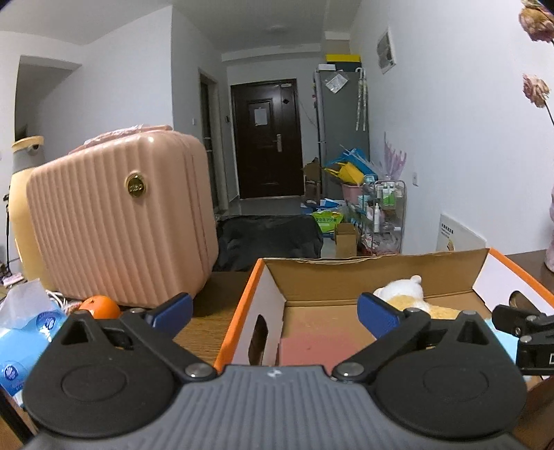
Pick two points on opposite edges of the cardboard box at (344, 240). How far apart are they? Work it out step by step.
True size ≈ 17.3 cm
Edges: (335, 240), (357, 240)
Apparent size = 357 - 335 = 22 px
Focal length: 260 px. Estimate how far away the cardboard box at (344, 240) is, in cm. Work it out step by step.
Depth = focal length · true size / apparent size = 260 · 17.3 / 22 = 204.5 cm
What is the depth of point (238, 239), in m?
1.17
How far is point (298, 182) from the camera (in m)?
4.64
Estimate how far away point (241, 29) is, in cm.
284.0
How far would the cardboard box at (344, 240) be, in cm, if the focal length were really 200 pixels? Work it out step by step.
Depth = focal length · true size / apparent size = 200 · 17.3 / 22 = 157.3 cm
